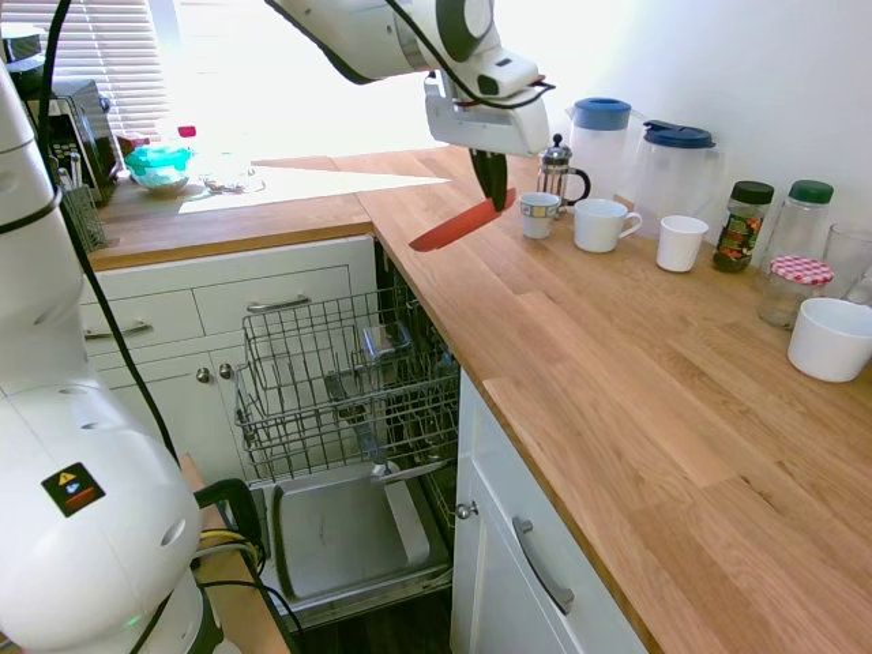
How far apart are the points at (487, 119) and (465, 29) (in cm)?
15.1
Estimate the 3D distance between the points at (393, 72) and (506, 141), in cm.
16.6
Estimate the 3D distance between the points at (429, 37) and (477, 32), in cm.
5.6
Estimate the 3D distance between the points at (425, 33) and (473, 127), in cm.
18.4
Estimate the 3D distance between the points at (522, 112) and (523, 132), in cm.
2.4
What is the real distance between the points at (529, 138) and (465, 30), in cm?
15.0
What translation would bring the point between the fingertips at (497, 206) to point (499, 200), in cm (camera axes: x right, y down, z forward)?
0.0, -0.4, -1.8
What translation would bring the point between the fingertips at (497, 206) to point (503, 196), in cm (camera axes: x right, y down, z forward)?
0.6, -1.0, -1.6
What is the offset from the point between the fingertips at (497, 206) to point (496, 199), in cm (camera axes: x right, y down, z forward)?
-0.5, -0.4, -2.4
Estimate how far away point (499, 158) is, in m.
0.723
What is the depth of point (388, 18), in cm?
53.7
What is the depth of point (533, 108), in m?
0.629
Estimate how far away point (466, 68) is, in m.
0.627
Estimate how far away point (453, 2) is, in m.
0.516
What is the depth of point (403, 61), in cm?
56.6
